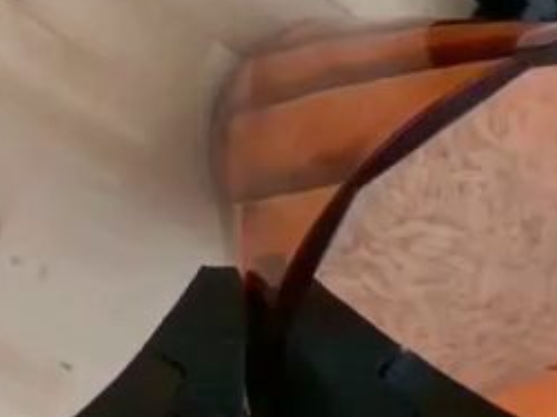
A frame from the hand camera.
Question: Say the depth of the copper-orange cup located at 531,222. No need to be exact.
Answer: 15cm

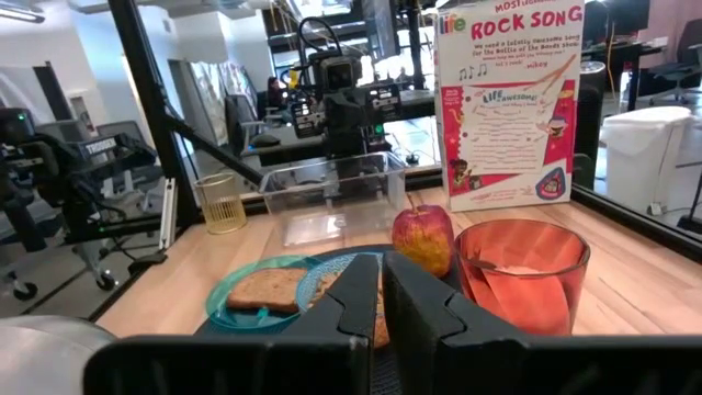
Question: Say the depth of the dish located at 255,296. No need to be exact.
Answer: 44cm

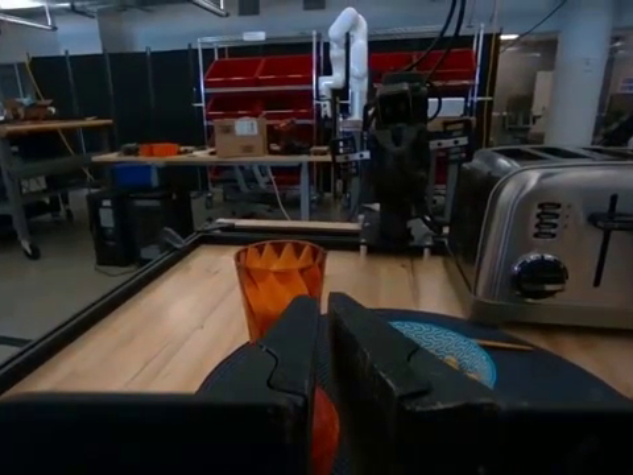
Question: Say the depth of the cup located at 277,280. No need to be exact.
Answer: 38cm

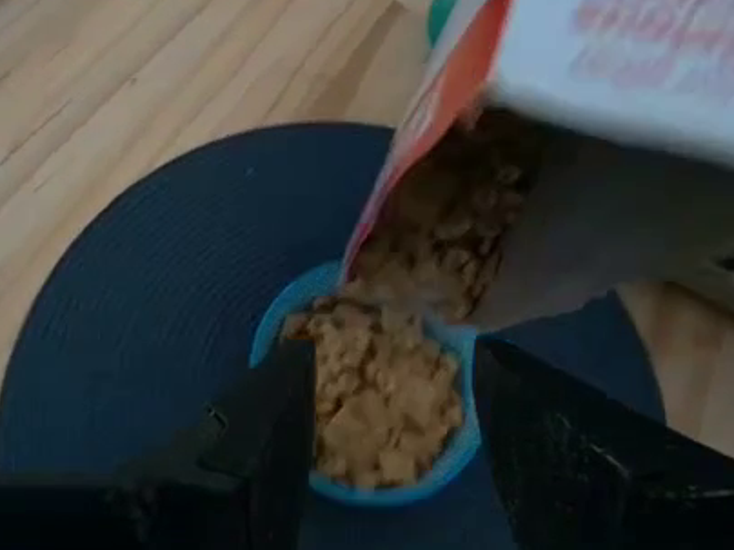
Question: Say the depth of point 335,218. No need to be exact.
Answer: 38cm

